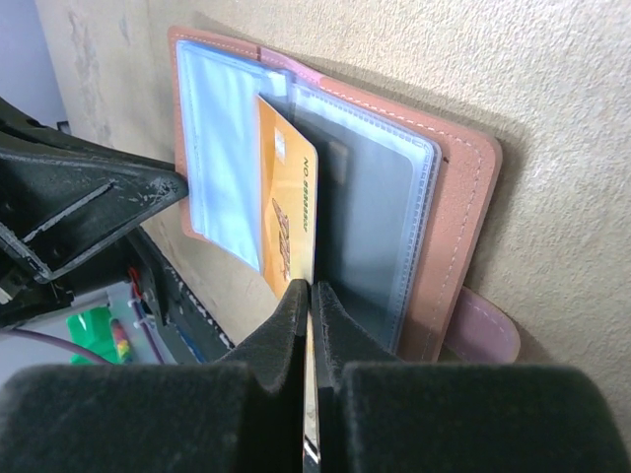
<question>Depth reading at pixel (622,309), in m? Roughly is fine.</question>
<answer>0.08 metres</answer>
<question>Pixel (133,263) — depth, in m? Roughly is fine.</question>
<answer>0.42 metres</answer>
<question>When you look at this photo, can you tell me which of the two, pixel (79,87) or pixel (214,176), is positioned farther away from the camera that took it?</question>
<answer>pixel (79,87)</answer>
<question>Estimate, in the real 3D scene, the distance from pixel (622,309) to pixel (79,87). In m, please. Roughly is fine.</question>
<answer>0.50 metres</answer>
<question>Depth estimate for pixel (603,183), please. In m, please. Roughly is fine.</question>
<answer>0.08 metres</answer>
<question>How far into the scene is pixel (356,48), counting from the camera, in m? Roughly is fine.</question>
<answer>0.12 metres</answer>
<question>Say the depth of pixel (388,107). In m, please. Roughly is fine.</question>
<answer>0.11 metres</answer>
